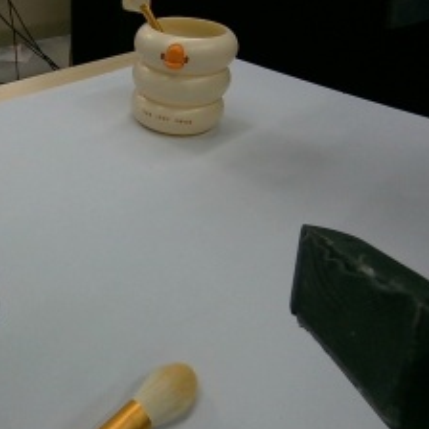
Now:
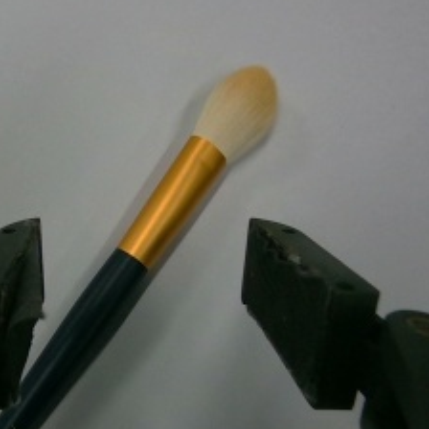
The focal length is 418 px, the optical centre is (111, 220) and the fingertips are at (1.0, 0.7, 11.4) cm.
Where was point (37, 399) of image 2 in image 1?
out of view
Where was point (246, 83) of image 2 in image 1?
[173, 372]
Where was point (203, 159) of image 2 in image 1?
[135, 418]
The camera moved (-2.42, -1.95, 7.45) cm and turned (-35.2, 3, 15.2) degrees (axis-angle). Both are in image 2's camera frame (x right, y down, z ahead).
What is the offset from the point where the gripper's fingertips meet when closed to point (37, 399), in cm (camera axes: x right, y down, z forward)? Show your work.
In image 1: out of view, so can't triangulate
Depth ≈ 12.7 cm
Right of the camera = (x - centre x) × depth / focal length = (37 - 111) × 12.7 / 418 = -2.2 cm
Down from the camera = (y - centre y) × depth / focal length = (399 - 220) × 12.7 / 418 = 5.4 cm
From the fingertips = (right, down, depth) - fingertips = (-2.2, 5.4, 12.7) - (1.0, 0.7, 11.4) = (-3.2, 4.7, 1.3) cm
If I closed now, would that point be between the fingertips? no
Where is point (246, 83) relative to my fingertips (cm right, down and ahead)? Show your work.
In image 1: (173, 372)
Lens distortion: small
Corrected for the turn = (173, 372) rotated by (35.2, -3, -15.2) degrees = (152, 91)
Disparity in x = 152 - 246 = -94 px
Pixels from centre = 152 - 111 = 41 px
Depth = (focal length × move right - pixels from centre × move ahead) / disparity = (418 × (-2.42) - 41 × 7.45) / (-94) = (-1011.56 - 305.45) / (-94) = -1317.01 / (-94) = 14.0 cm
Right of the camera = (x - centre x) × depth / focal length = (246 - 111) × 14.0 / 418 = 4.5 cm
Down from the camera = (y - centre y) × depth / focal length = (83 - 220) × 14.0 / 418 = -4.6 cm
From the fingertips = (right, down, depth) - fingertips = (4.5, -4.6, 14.0) - (1.0, 0.7, 11.4) = (3.5, -5.3, 2.6) cm
If I closed now, would that point be between the fingertips? no
